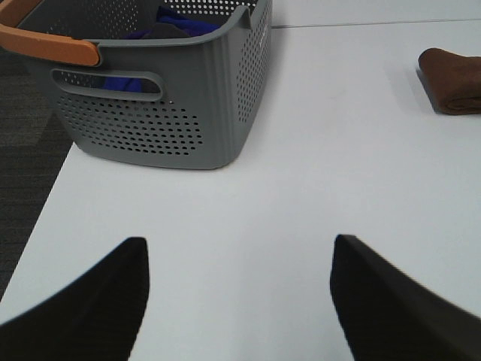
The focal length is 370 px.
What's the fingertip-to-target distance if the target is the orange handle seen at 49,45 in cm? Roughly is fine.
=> approx. 32 centimeters
